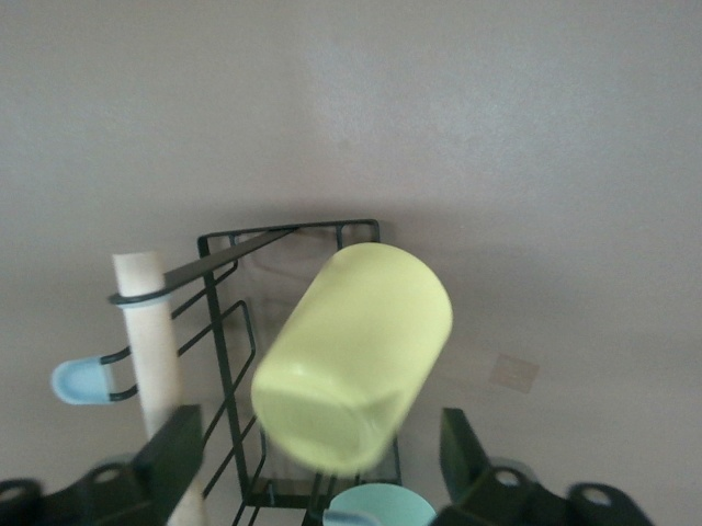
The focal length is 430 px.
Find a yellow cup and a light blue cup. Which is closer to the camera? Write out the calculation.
Yellow cup: pixel (344, 369), depth ≈ 15.6 cm
Light blue cup: pixel (369, 504), depth ≈ 30.8 cm
Compare the depths: 15.6 < 30.8
Closer: yellow cup
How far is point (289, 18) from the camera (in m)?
0.276
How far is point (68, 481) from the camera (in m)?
0.383
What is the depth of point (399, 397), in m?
0.165
